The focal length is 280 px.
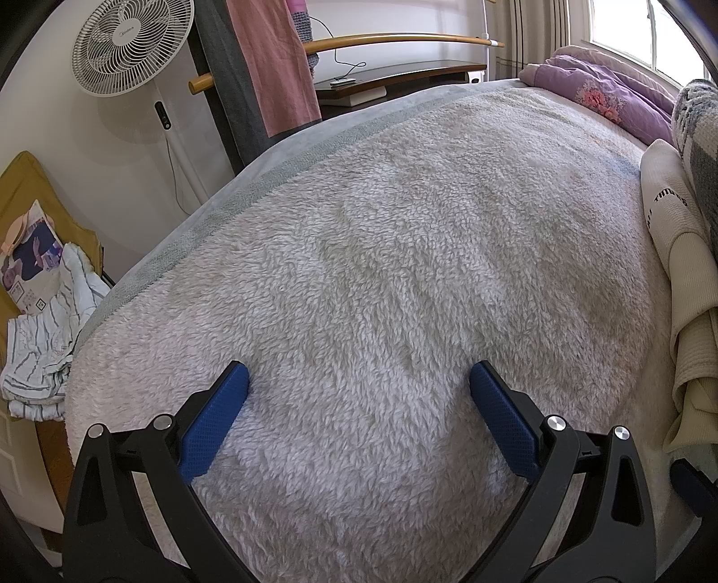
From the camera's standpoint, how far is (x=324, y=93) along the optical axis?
0.861 meters

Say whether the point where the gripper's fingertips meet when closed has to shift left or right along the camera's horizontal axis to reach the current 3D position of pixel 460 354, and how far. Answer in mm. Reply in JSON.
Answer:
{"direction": "right", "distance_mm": 45}

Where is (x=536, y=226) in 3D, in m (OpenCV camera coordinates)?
(0.113, -0.040, 0.146)

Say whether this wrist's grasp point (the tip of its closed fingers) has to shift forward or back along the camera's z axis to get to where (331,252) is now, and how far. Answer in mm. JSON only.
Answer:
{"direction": "forward", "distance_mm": 29}

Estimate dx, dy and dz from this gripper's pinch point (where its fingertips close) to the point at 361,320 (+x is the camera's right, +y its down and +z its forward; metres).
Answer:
(0.001, -0.020, 0.002)

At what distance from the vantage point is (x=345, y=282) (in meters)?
0.145

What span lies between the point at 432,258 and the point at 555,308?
7.4cm

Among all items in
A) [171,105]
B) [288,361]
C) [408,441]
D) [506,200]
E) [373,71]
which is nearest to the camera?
[408,441]

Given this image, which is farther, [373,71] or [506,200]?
[373,71]

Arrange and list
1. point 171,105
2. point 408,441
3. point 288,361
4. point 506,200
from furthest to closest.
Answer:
point 171,105 → point 506,200 → point 288,361 → point 408,441

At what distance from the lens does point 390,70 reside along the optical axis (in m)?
1.042

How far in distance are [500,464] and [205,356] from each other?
0.152 meters

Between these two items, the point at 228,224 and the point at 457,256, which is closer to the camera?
the point at 457,256

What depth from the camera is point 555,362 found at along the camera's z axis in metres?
0.102

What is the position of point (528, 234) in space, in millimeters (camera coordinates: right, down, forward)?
(104, -33, 144)

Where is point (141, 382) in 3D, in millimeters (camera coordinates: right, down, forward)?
(-133, 57, 122)

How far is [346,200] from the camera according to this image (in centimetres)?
18.5

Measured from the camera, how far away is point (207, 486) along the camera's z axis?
88 millimetres

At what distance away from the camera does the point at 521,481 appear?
0.254 ft

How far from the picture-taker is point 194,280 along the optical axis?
166mm

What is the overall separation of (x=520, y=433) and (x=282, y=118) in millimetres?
970

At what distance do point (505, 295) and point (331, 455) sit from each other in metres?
0.111

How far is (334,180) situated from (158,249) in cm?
16.3

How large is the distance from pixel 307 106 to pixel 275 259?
86.7cm

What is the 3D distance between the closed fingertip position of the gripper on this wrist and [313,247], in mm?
74

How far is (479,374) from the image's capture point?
103 mm

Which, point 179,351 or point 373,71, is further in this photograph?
point 373,71
